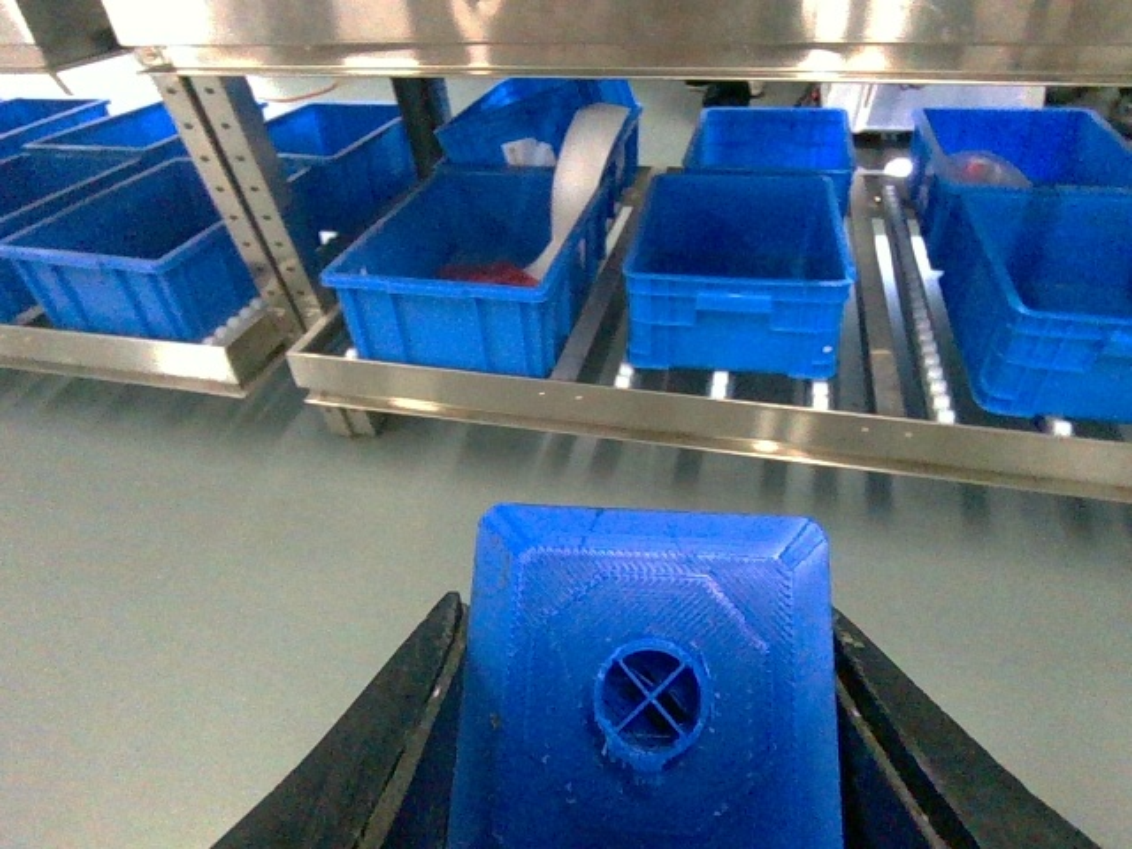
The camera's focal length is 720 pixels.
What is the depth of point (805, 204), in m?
1.332
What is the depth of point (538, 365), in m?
1.101
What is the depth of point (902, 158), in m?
1.941
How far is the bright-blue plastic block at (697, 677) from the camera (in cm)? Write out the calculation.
Actual size ≈ 4.1 cm
Edges: (464, 677), (833, 677)
Size in the image = 833 - 464 = 369 px
Depth = focal length * actual size / size in the image = 720 * 4.1 / 369 = 8.0 cm
